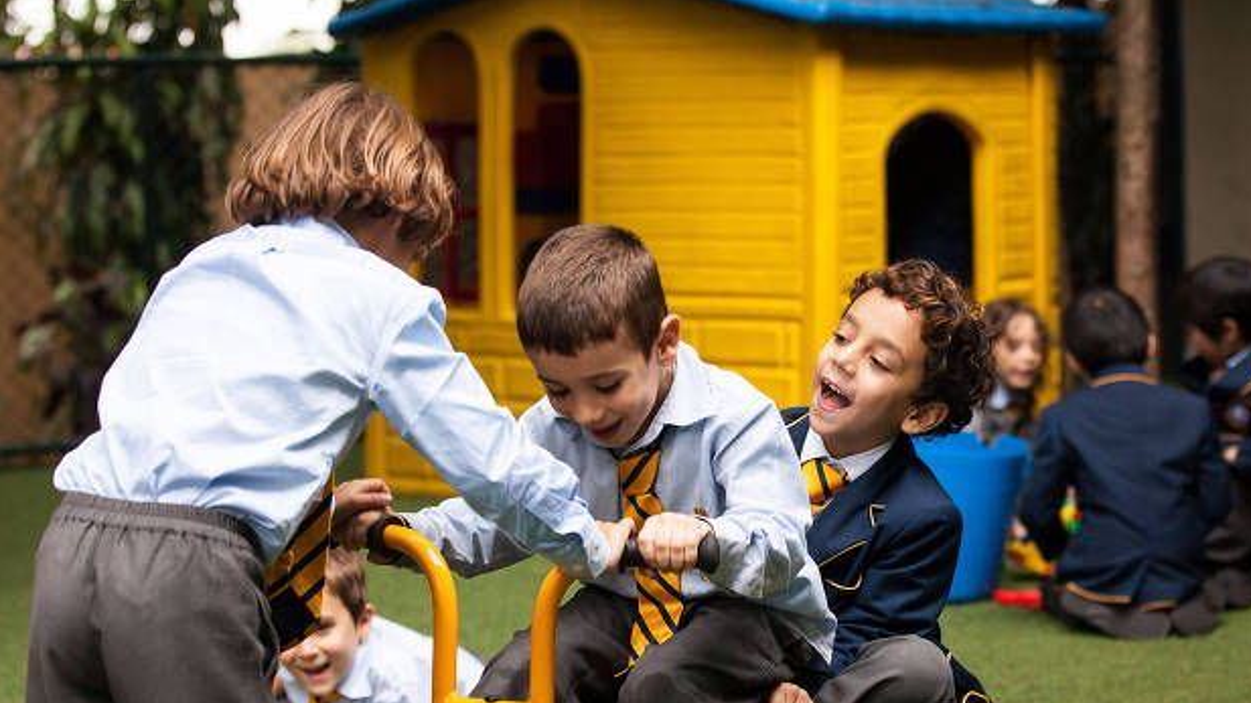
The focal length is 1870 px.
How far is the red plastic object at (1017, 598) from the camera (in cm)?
565.2
